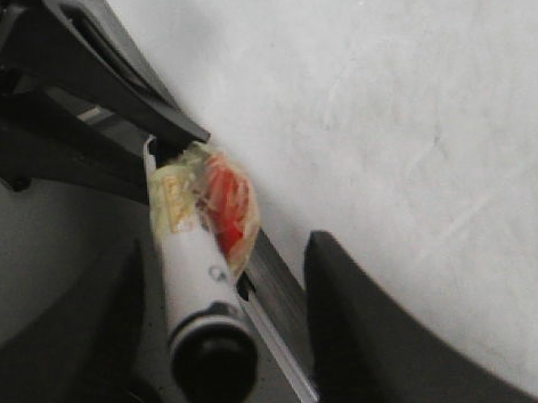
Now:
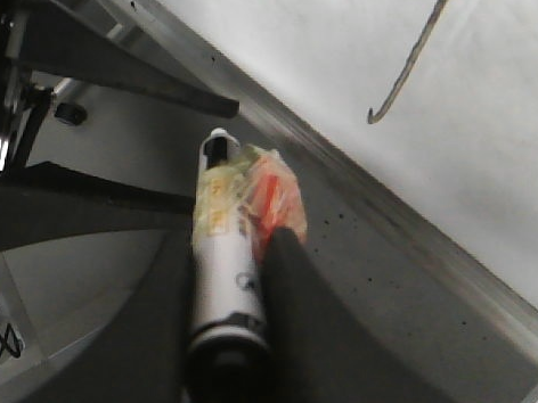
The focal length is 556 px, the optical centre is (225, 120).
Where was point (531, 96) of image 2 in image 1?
[511, 309]
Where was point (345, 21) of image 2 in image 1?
[354, 183]
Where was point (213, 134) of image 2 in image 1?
moved
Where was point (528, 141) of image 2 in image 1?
[497, 352]
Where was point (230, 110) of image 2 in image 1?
moved
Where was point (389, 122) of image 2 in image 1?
hidden
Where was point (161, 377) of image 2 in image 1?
on the gripper
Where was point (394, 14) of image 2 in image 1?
[402, 192]
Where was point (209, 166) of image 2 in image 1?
moved
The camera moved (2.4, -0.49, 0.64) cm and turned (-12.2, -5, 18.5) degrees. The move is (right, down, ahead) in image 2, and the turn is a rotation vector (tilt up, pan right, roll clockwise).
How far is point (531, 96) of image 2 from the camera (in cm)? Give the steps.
Match in image 1: (511, 309)
Lens distortion: small
Without the rotation = (511, 309) rotated by (12.2, 5, -18.5) degrees = (593, 84)
Parallax in x = 593 − 531 = 62 px
Pixels from centre = 593 − 225 = 368 px
Depth = (focal length × move right − pixels from centre × move ahead) ÷ parallax = (556 × 2.4 − 368 × 0.64) ÷ 62 = (1334.4 − 235.52) ÷ 62 = 1098.88 ÷ 62 = 17.7 cm
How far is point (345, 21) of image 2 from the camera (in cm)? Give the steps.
Match in image 1: (354, 183)
Lens distortion: small
Without the rotation = (354, 183) rotated by (12.2, 5, -18.5) degrees = (401, 13)
Parallax in x = 401 − 345 = 56 px
Pixels from centre = 401 − 225 = 176 px
Depth = (focal length × move right − pixels from centre × move ahead) ÷ parallax = (556 × 2.4 − 176 × 0.64) ÷ 56 = (1334.4 − 112.64) ÷ 56 = 1221.76 ÷ 56 = 21.8 cm
